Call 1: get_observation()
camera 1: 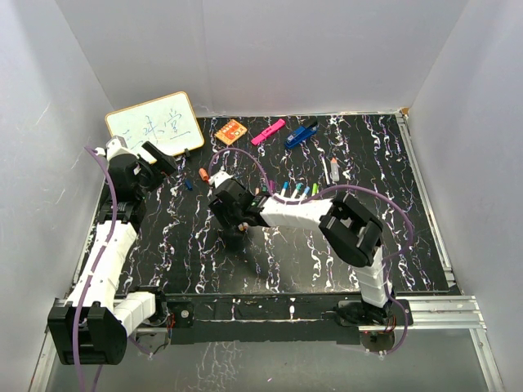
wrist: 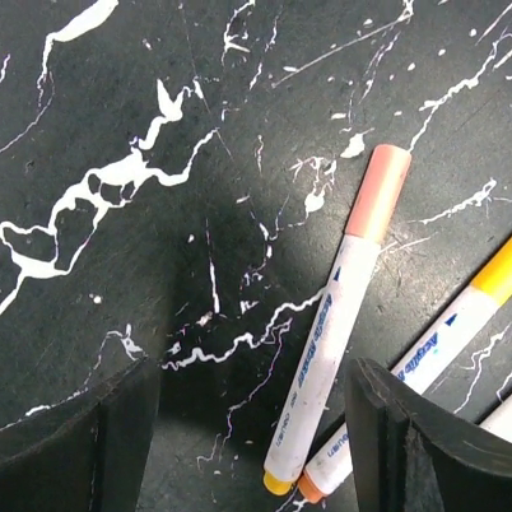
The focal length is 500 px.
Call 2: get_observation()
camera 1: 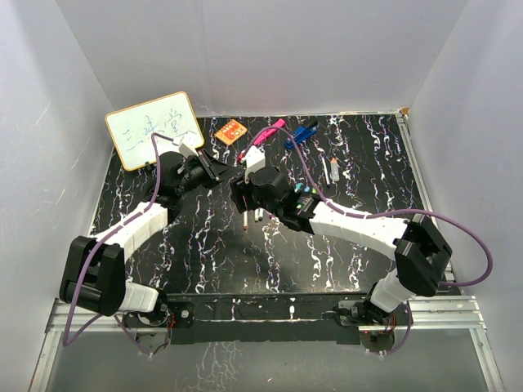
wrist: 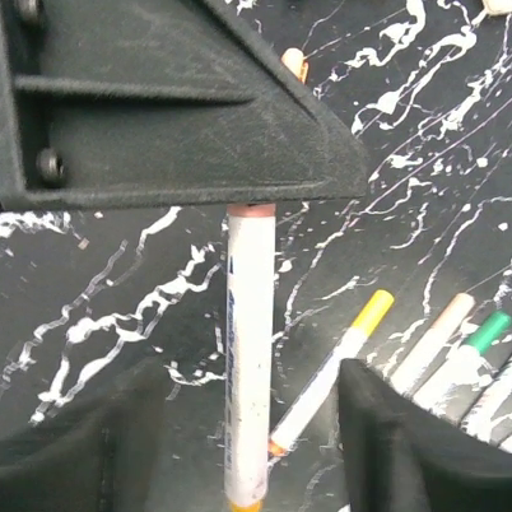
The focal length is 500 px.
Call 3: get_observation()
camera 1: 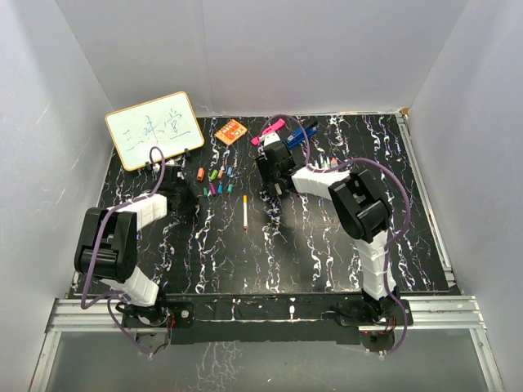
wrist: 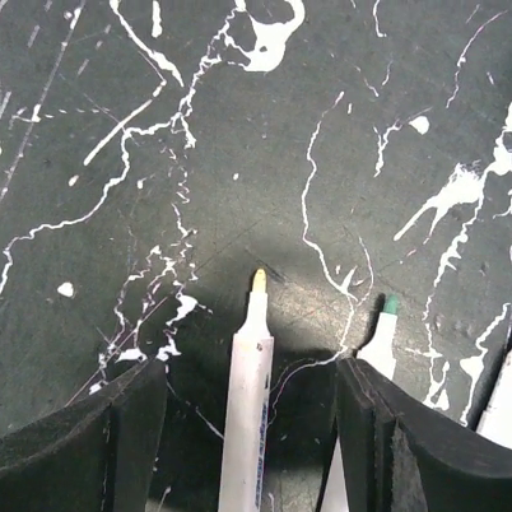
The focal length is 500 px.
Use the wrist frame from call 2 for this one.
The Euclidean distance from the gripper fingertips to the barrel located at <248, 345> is 0.5 inches.
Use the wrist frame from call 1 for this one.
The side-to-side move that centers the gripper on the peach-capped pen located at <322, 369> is 0.9 inches right.
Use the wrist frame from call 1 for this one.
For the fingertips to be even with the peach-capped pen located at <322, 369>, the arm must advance 0.3 inches.
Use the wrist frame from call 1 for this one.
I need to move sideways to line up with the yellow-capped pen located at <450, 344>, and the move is 2.5 inches right.
